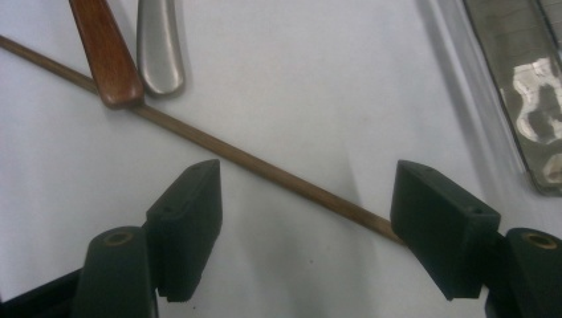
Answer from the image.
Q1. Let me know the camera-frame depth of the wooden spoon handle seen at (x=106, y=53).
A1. About 0.115 meters.

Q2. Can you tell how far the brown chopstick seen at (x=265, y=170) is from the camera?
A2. About 0.123 meters.

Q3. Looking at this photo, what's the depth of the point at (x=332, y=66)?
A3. About 0.134 meters.

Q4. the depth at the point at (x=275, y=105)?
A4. About 0.129 meters.

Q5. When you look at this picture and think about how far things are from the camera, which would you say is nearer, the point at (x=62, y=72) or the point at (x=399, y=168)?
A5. The point at (x=399, y=168).

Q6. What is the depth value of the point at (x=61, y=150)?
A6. About 0.117 meters.

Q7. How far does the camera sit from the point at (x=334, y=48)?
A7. About 0.135 meters.

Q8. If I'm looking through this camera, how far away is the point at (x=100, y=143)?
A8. About 0.119 meters.

